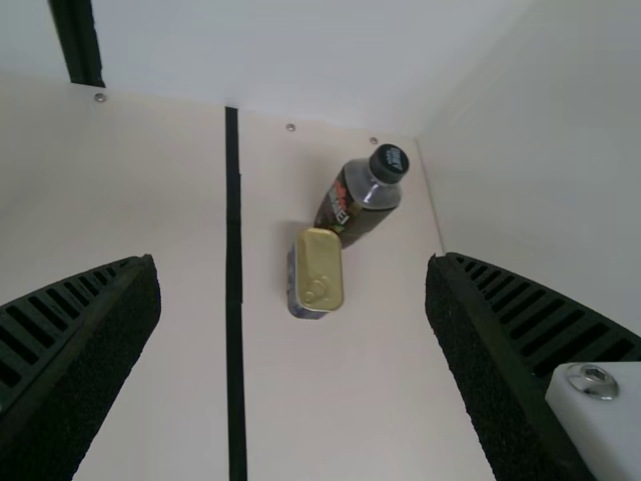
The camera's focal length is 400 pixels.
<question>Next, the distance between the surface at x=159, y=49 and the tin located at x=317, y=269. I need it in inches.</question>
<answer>12.9 inches</answer>
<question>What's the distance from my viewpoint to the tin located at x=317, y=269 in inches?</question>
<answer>17.8 inches</answer>
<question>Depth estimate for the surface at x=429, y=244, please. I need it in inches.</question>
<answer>23.2 inches</answer>
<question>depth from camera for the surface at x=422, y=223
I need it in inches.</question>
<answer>23.7 inches</answer>
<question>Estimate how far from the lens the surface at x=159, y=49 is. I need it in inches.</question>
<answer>18.6 inches</answer>
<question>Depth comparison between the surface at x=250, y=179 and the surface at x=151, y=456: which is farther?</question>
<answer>The surface at x=250, y=179</answer>
